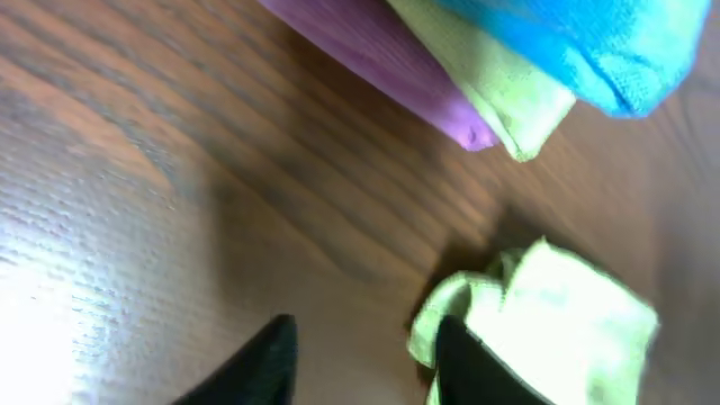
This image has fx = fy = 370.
Quick one: fingertip distance to the cloth seen at <552, 321>? 0.140 m away.
